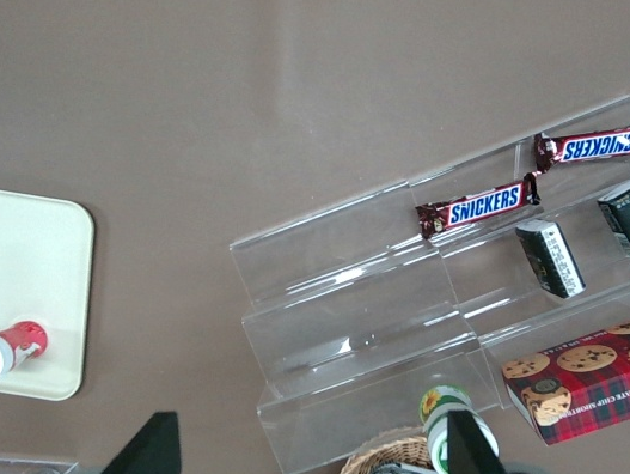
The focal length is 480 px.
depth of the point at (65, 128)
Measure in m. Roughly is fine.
0.60 m
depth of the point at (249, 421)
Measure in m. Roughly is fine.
0.62 m
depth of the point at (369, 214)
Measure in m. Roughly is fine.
0.57 m
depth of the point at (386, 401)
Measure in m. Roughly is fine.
0.51 m
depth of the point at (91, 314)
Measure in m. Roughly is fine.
0.62 m
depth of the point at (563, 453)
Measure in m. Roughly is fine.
0.59 m
